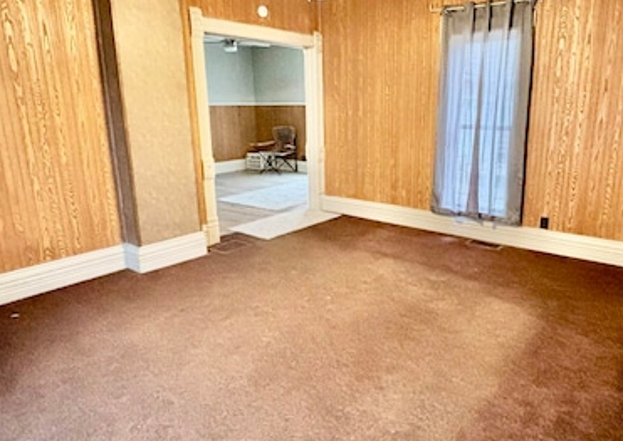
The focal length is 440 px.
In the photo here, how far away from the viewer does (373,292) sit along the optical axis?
301cm

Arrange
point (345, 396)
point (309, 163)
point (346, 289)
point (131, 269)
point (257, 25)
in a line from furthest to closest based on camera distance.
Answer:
point (309, 163) → point (257, 25) → point (131, 269) → point (346, 289) → point (345, 396)

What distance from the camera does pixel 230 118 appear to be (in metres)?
9.15

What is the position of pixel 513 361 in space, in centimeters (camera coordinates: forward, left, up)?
(211, -103, -72)

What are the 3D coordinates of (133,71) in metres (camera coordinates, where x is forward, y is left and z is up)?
(3.38, 1.28, 1.09)

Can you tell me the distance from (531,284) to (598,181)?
3.63ft

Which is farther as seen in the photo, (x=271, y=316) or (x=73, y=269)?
(x=73, y=269)

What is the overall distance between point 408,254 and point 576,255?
143 cm

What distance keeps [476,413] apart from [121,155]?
3040 mm

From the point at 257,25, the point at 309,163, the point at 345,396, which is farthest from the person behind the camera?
the point at 309,163

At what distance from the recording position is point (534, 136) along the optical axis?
3.62m

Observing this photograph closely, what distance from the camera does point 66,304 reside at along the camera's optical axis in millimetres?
3065

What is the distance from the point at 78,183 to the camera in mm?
3431

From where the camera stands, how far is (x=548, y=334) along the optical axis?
7.69 feet

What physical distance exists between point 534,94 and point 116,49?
10.8 feet

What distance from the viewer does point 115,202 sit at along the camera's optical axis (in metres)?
3.64

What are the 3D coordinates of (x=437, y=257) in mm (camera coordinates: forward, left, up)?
(3679, -1104, -321)

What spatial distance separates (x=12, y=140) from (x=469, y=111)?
353 cm

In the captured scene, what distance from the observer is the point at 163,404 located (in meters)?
1.95

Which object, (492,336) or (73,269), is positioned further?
(73,269)

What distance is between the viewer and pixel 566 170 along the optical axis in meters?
3.49

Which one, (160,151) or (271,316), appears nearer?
(271,316)

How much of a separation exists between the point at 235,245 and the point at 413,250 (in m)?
1.65
